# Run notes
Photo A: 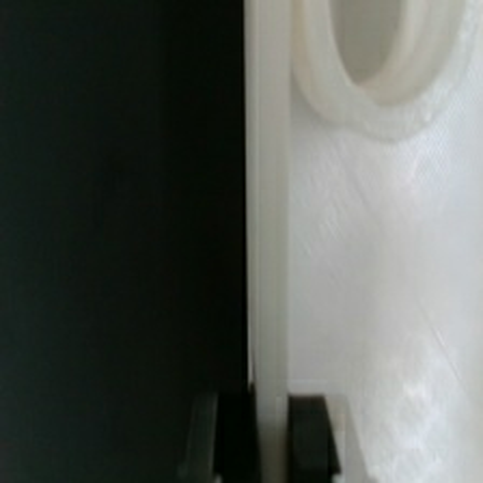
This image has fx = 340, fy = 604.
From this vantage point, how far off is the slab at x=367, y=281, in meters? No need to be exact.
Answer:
0.11 metres
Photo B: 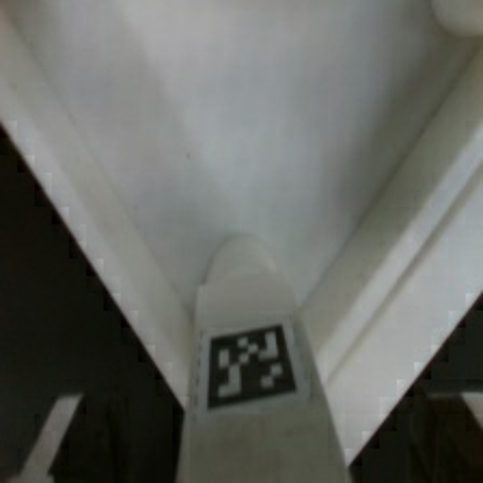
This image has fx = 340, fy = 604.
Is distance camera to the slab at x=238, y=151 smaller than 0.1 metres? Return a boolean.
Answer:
false
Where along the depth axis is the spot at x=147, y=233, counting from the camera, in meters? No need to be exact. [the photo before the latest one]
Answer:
0.09 metres
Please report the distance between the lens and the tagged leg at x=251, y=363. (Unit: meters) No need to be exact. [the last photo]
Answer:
0.08 metres
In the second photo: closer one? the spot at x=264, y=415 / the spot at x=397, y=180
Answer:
the spot at x=264, y=415
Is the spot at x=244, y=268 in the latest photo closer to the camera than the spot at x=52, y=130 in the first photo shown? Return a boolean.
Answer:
false
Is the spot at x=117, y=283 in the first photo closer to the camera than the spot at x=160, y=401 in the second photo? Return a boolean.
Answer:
true
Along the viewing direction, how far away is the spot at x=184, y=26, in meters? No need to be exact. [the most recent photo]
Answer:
0.13 metres
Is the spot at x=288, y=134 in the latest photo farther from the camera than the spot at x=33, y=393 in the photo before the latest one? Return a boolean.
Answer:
true
